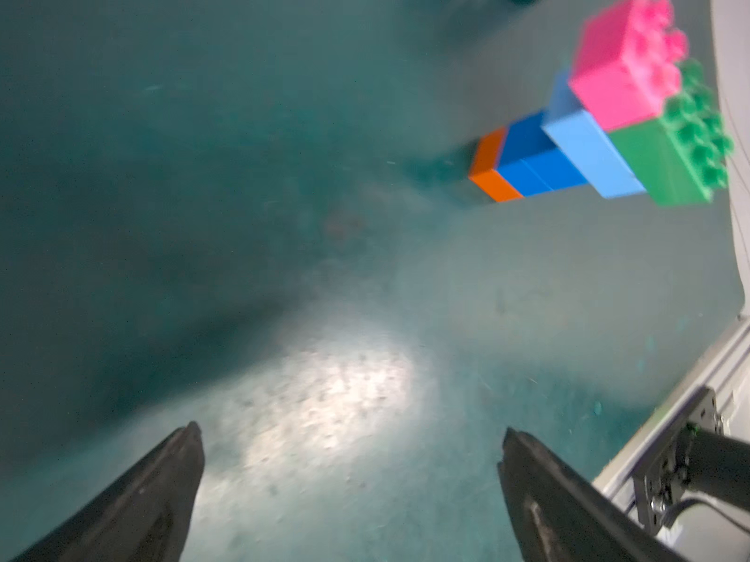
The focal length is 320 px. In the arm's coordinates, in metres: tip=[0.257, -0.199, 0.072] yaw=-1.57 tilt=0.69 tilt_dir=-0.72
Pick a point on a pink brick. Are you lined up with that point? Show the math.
Pink brick: at (625, 75)
Spot straight below the gripper: (292, 390)
Offset right in the image: about 0.089 m
Offset up in the image: about 0.115 m
Image right, in the arm's axes = (cos(yaw), sin(yaw)) = (cos(-1.57), sin(-1.57)) = (0.001, -1.000)
Image up, in the arm's axes = (-sin(yaw), cos(yaw)) = (1.000, 0.001)
Move = offset right * image right + offset up * image up = 0.089 * (0.001, -1.000) + 0.115 * (1.000, 0.001) = (0.115, -0.089) m
Target = tip + move = (0.257, -0.199) + (0.115, -0.089) = (0.372, -0.288) m
Length of the move = sqrt(0.115^2 + (-0.089)^2) = 0.145 m
Lined up (within 0.02 m)? 0.145 >= 0.02, so no
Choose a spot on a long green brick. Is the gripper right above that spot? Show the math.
Long green brick: at (674, 149)
Spot straight below the gripper: (292, 390)
Offset right in the image: about 0.118 m
Offset up in the image: about 0.095 m
Image right, in the arm's axes = (cos(yaw), sin(yaw)) = (cos(-1.57), sin(-1.57)) = (0.001, -1.000)
Image up, in the arm's axes = (-sin(yaw), cos(yaw)) = (1.000, 0.001)
Move = offset right * image right + offset up * image up = 0.118 * (0.001, -1.000) + 0.095 * (1.000, 0.001) = (0.095, -0.118) m
Target = tip + move = (0.257, -0.199) + (0.095, -0.118) = (0.352, -0.317) m
Length of the move = sqrt(0.095^2 + (-0.118)^2) = 0.151 m
Lined up (within 0.02 m)? 0.151 >= 0.02, so no
